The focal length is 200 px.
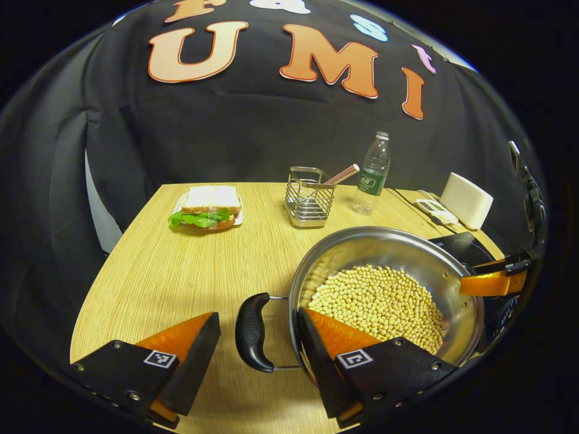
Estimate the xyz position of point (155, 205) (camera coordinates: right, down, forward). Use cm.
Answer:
(-30.5, -3.3, 36.4)

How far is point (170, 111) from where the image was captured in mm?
425

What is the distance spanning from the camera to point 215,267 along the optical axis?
0.256m

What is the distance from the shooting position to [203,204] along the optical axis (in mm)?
311

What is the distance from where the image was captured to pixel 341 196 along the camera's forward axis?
555 mm

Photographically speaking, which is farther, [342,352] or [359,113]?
[359,113]

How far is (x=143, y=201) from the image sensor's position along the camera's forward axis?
0.562m

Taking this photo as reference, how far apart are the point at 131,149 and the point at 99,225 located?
0.329m

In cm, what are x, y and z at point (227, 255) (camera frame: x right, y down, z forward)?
(-9.4, 6.9, 28.1)

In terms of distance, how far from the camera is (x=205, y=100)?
17.31 inches

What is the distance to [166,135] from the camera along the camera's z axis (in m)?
0.473

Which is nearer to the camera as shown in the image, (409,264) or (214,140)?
(409,264)

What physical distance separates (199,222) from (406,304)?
1.159 ft

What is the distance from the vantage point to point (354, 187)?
0.651 meters

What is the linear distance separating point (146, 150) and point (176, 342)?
66.4cm

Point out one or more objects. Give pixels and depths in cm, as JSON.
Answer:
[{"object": "table", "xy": [182, 265], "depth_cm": 24.1}]

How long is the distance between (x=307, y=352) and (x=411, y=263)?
0.244 m

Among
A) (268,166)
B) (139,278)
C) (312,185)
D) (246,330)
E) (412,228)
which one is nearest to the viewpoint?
(246,330)
